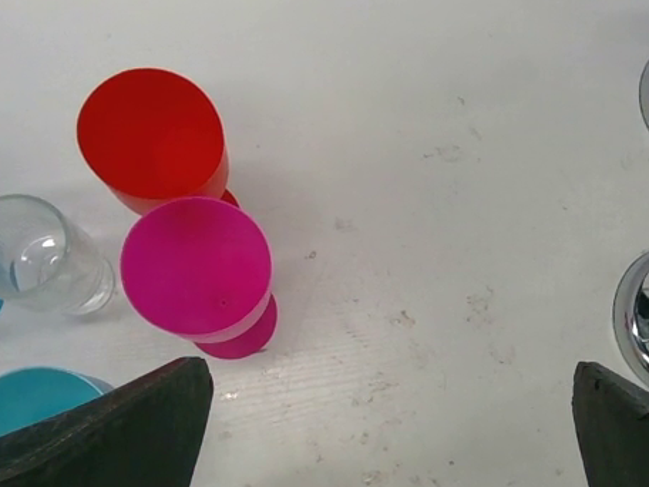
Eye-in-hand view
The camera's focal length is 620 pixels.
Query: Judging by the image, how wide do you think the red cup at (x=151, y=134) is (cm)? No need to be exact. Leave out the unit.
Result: 8
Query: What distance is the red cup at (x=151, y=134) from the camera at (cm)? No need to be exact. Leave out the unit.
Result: 36
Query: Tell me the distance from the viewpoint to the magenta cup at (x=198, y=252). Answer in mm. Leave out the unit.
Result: 354
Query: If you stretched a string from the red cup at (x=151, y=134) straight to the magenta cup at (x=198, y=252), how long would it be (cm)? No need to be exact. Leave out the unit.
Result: 8
